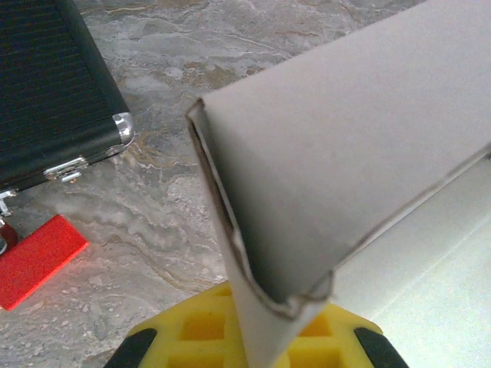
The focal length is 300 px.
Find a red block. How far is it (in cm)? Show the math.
Position in the image: (34, 260)
Opposite edges: (18, 243), (48, 278)
Size in the image = sqrt((48 - 18)^2 + (278 - 243)^2) = 46 px
True size: about 3.0 cm
Depth = focal length * true size / size in the image = 300 * 3.0 / 46 = 19.6 cm
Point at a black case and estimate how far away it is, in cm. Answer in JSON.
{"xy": [65, 118], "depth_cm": 18.7}
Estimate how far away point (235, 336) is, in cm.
6.0
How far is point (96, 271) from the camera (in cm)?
23.8
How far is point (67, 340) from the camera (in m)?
0.22
